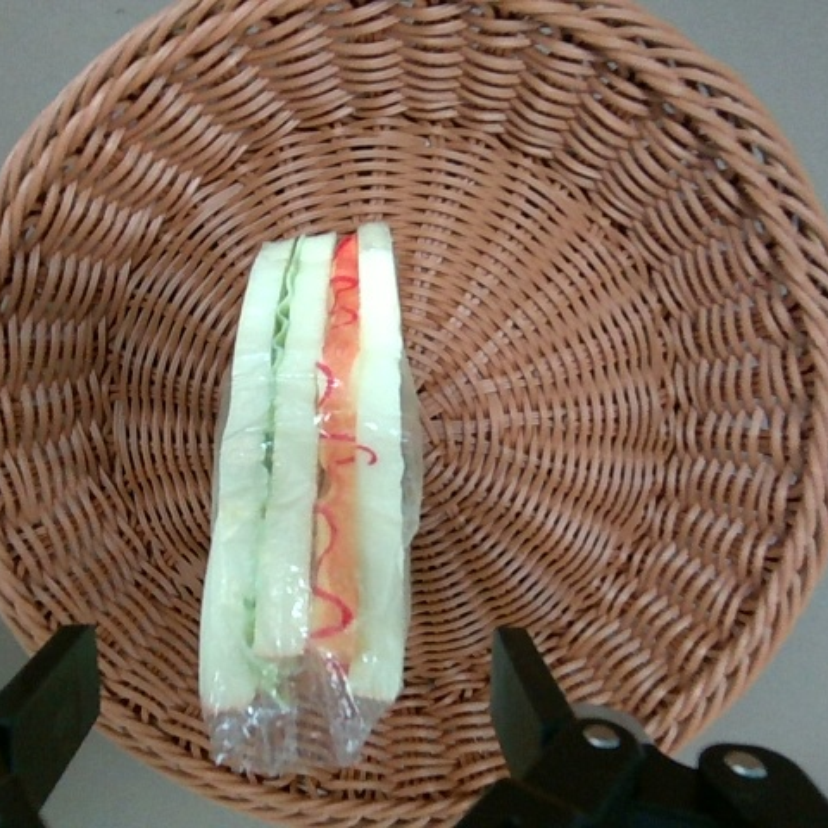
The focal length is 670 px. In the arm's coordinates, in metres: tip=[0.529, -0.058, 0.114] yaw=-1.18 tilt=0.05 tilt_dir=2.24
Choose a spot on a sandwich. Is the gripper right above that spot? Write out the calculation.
Sandwich: at (307, 501)
Spot straight below the gripper: (300, 637)
Gap right in the picture ≈ 0.001 m
Gap up in the picture ≈ 0.030 m
Picture right, in the arm's axes = (cos(yaw), sin(yaw)) = (cos(-1.18), sin(-1.18)) = (0.381, -0.925)
Picture up, in the arm's axes = (-sin(yaw), cos(yaw)) = (0.925, 0.381)
Move = gap right * picture right + gap up * picture up = 0.001 * (0.381, -0.925) + 0.030 * (0.925, 0.381) = (0.028, 0.011) m
Target = tip + move = (0.529, -0.058) + (0.028, 0.011) = (0.557, -0.047) m
Distance to move = sqrt(0.028^2 + 0.011^2) = 0.030 m
Lined up (within 0.02 m)? 0.030 >= 0.02, so no
